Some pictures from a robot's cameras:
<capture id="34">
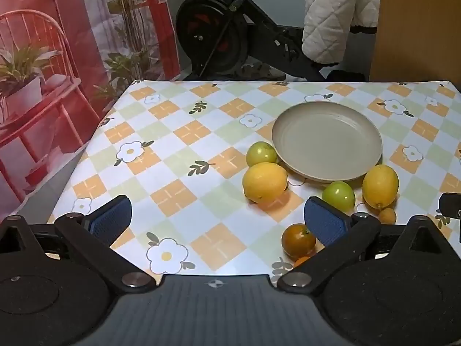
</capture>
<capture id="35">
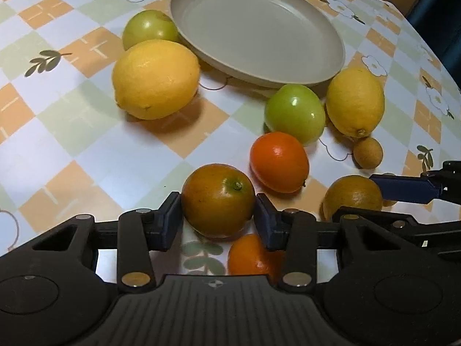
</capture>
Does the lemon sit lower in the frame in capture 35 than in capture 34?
no
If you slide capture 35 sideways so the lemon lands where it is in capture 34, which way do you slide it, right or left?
right
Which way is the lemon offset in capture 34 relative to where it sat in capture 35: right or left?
right
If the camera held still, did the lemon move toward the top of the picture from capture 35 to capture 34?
no
